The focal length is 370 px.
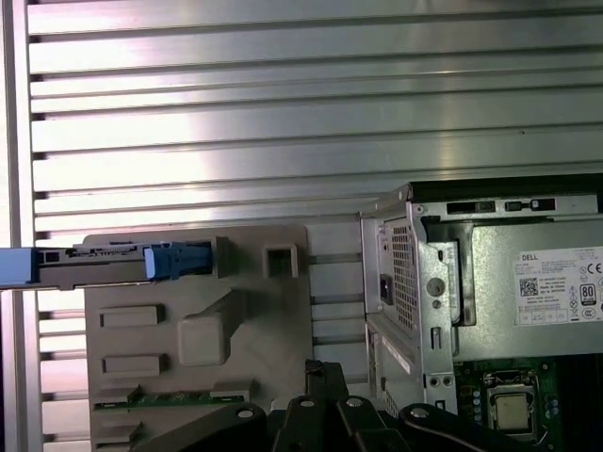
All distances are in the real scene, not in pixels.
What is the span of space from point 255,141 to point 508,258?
253mm

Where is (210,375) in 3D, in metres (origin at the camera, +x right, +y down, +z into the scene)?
(-0.088, 0.139, 0.357)

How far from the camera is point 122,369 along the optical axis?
34.7 cm

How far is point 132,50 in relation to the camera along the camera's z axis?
37.4cm

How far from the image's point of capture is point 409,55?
1.236 ft

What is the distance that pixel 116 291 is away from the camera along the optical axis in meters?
0.36

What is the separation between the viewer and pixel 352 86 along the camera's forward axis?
37.5cm

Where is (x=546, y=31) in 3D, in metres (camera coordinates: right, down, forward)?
(0.252, -0.205, 0.379)

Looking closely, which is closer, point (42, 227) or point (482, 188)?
point (482, 188)

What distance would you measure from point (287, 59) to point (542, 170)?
0.28m

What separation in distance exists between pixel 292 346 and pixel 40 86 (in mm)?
363

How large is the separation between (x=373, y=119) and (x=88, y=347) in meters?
0.36

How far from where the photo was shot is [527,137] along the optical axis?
0.38 meters

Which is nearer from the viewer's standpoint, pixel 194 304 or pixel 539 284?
pixel 539 284

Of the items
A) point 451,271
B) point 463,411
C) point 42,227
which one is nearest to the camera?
point 451,271

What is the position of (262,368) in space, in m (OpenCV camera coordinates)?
(-0.038, 0.133, 0.359)

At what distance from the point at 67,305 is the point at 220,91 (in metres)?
0.26

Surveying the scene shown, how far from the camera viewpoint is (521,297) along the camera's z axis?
0.690 ft

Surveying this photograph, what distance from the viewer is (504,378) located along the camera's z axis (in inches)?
13.55

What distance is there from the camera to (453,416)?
4.07 inches

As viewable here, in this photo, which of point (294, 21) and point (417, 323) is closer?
point (417, 323)

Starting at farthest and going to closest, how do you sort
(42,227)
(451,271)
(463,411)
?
(42,227), (463,411), (451,271)

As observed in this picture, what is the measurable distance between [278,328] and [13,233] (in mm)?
280
